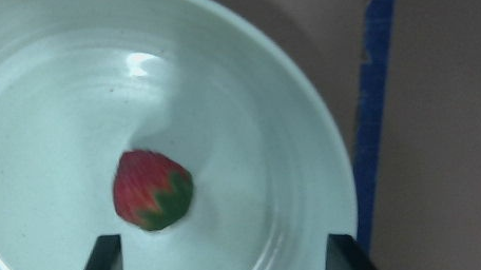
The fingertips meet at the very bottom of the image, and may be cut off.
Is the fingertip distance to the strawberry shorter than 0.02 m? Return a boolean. False
